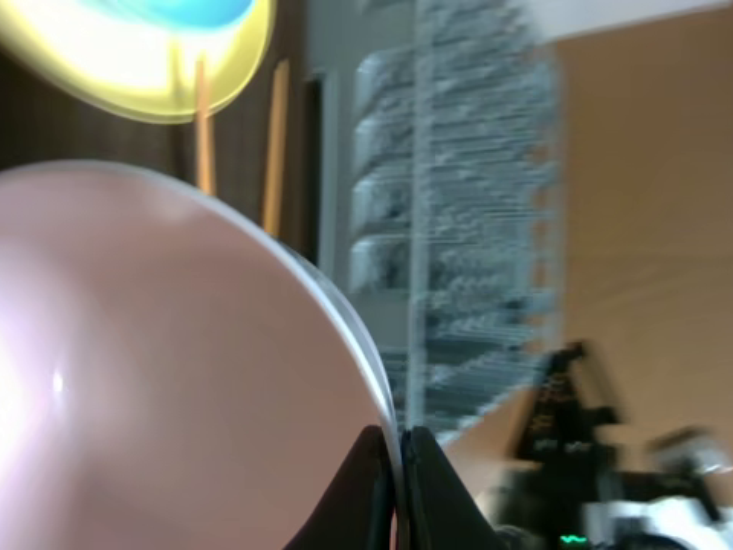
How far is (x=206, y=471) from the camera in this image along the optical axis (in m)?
0.13

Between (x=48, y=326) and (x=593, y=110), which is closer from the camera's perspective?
(x=48, y=326)

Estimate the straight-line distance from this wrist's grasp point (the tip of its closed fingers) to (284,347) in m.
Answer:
0.04

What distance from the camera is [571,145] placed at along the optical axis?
87.5cm

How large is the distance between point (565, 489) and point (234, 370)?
0.994ft

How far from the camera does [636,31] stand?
831 mm

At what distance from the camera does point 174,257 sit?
0.12m

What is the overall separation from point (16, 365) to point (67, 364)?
0.036 ft

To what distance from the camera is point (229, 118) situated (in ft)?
0.96

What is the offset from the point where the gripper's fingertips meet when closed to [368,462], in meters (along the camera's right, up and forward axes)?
(-0.003, 0.005, -0.018)

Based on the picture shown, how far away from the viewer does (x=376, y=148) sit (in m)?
0.32

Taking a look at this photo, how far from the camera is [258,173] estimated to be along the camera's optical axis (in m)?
0.31

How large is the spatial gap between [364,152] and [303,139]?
0.04 m

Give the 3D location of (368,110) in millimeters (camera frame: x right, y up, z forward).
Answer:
(2, 106, 321)

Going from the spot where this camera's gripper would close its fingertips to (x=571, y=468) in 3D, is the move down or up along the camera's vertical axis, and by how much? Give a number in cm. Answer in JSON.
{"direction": "down", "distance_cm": 9.9}

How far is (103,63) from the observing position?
222mm

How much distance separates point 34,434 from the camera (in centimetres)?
13.0

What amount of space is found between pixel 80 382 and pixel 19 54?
0.14m

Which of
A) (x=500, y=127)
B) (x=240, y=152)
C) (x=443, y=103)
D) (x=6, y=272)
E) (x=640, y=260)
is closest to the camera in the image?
(x=6, y=272)

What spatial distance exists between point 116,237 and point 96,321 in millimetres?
26

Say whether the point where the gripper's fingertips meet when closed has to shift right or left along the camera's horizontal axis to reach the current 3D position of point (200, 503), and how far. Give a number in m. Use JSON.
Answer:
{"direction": "left", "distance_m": 0.048}

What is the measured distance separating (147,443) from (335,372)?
58 millimetres

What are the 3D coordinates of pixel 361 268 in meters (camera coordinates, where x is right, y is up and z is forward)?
(-0.003, 0.004, 0.323)

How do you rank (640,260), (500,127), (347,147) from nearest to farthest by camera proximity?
(347,147) < (500,127) < (640,260)

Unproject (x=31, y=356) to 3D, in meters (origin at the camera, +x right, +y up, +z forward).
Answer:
(-0.084, -0.021, 0.128)

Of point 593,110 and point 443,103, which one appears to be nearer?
point 443,103

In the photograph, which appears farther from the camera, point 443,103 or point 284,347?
point 443,103
